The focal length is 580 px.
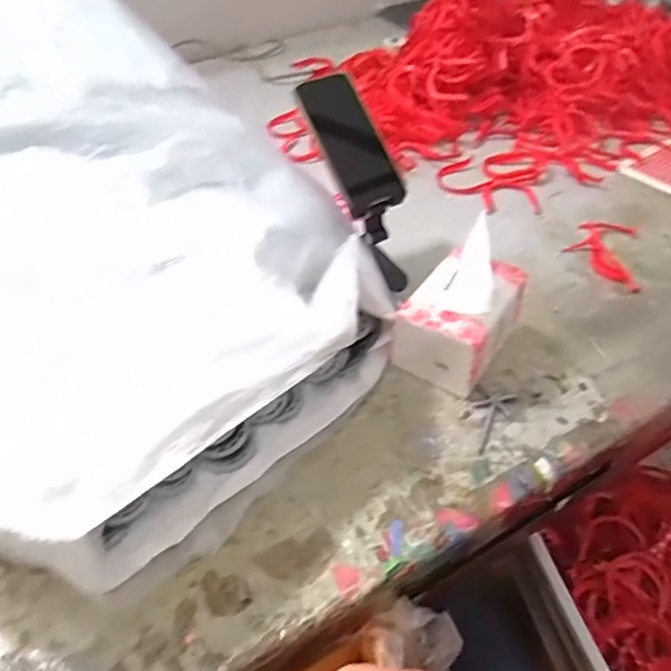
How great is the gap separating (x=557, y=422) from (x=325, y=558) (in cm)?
26.7

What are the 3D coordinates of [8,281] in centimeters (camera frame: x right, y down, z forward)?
(-29.5, -4.9, 52.4)

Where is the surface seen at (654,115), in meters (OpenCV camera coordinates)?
(0.556, -0.383, 1.012)

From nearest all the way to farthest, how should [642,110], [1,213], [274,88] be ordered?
1. [1,213]
2. [642,110]
3. [274,88]

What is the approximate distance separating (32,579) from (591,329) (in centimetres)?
61.5

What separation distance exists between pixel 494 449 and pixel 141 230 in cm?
40.2

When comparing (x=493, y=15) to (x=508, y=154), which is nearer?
(x=508, y=154)

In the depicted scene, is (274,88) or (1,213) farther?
(274,88)

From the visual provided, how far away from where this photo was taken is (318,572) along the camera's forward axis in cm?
48.9

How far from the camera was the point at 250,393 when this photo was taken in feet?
1.51

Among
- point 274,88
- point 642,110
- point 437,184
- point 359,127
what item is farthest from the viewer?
point 274,88

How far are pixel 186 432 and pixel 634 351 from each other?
1.625 feet

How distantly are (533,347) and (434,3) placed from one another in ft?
2.29

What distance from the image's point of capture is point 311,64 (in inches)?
49.19

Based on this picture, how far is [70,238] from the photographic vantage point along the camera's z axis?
548 millimetres

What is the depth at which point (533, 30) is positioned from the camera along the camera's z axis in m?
1.04

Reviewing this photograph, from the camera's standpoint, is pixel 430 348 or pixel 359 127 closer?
pixel 430 348

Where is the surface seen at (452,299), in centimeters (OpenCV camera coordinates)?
(11.6, -3.5, 57.6)

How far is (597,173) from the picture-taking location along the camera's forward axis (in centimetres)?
90.9

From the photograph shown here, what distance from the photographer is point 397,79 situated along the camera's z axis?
1.01 metres

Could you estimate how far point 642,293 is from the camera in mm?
711

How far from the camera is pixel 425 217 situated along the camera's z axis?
88.7 centimetres

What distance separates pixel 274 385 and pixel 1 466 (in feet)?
0.69
